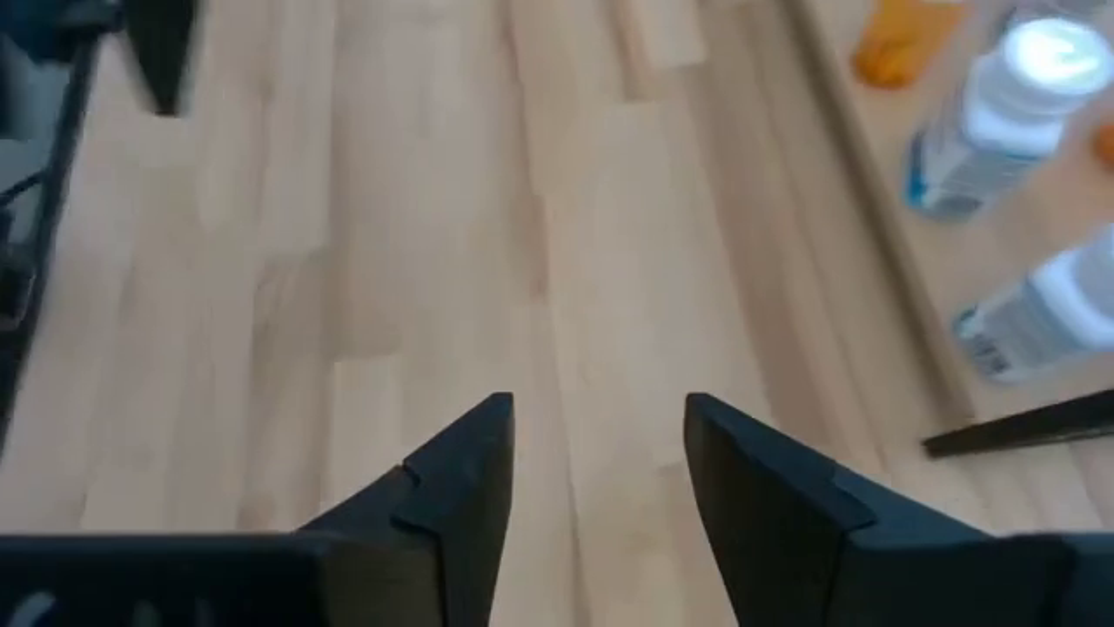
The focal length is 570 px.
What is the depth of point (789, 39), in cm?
39.7
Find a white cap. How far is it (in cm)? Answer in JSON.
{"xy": [1050, 63], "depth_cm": 21.8}
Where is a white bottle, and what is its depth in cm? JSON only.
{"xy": [987, 140], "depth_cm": 23.8}
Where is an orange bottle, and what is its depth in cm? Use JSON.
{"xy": [911, 26], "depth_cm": 28.6}
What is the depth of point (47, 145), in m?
0.413
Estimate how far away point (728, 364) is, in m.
0.317
